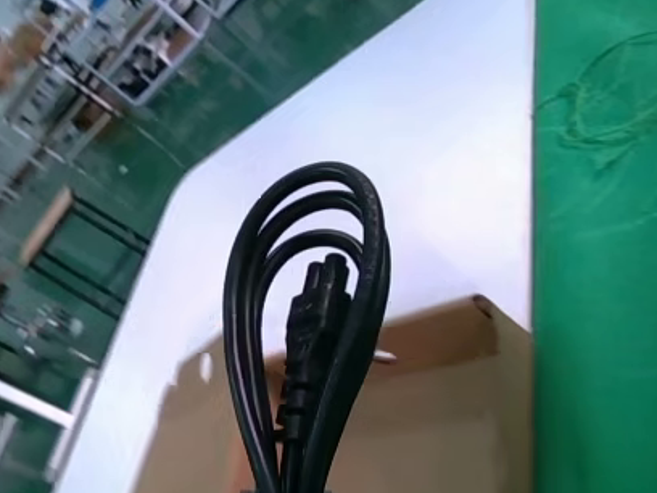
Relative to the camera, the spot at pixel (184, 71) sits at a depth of 4.84 m.
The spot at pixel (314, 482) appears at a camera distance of 0.14 m.
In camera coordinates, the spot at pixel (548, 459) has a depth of 0.32 m.
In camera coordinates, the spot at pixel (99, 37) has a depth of 4.62 m.
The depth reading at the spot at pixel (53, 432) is 3.22 m.
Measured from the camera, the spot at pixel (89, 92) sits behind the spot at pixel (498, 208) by 4.46 m.
